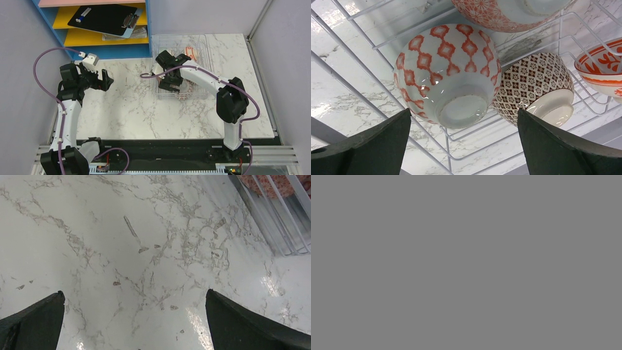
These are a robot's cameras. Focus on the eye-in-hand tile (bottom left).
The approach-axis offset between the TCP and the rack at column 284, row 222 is 22.0 cm.
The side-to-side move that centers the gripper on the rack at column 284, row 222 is 23.6 cm to the right.
